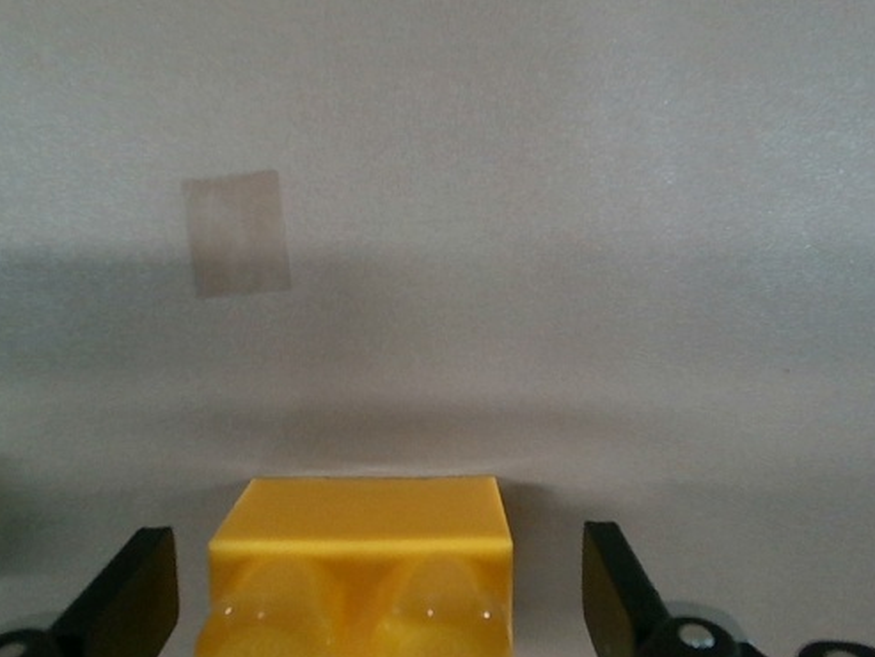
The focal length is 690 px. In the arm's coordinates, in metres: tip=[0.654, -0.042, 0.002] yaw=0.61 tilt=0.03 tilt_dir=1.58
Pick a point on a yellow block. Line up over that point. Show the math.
Yellow block: pixel (364, 590)
Spot straight below the gripper: (383, 537)
Error right in the image ≈ -0.003 m
Error up in the image ≈ 0.000 m
Image right, in the arm's axes = (cos(yaw), sin(yaw)) = (cos(0.61), sin(0.61)) = (0.820, 0.573)
Image up, in the arm's axes = (-sin(yaw), cos(yaw)) = (-0.573, 0.820)
Move = error right · image right + error up · image up = -0.003 · (0.820, 0.573) + 0.000 · (-0.573, 0.820) = (-0.002, -0.002) m
New position = tip + move = (0.654, -0.042) + (-0.002, -0.002) = (0.652, -0.044) m
Distance to move = √((-0.002)² + (-0.002)²) = 0.003 m
Lined up to begin with (within 0.02 m)? 0.003 < 0.02, so yes
